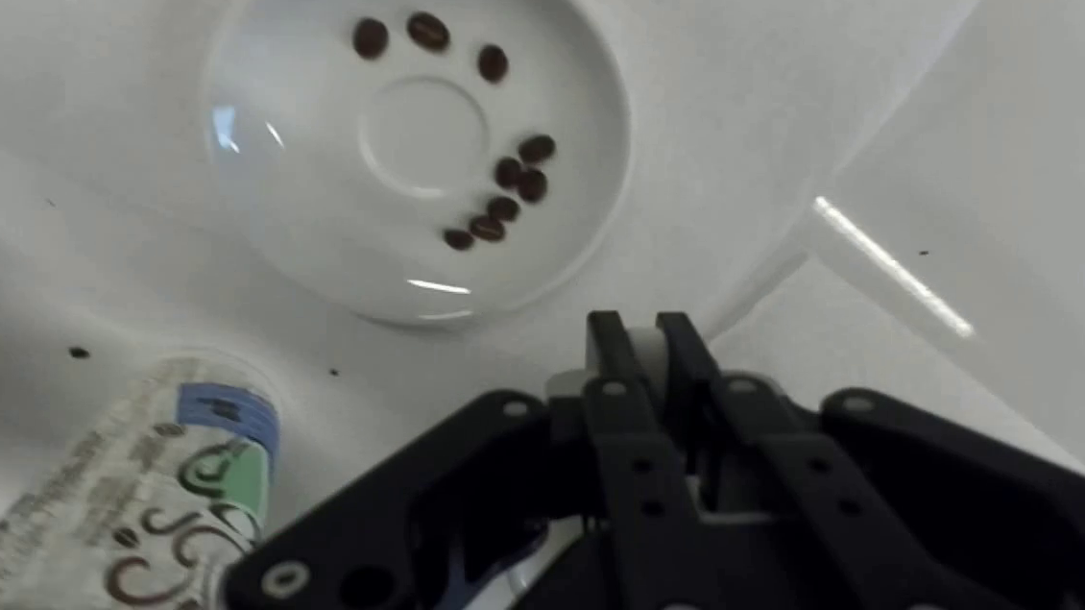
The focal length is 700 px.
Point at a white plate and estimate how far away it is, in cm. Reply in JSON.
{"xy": [359, 145], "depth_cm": 21.2}
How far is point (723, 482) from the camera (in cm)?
12.4
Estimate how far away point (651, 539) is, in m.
0.08
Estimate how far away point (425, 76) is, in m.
0.20
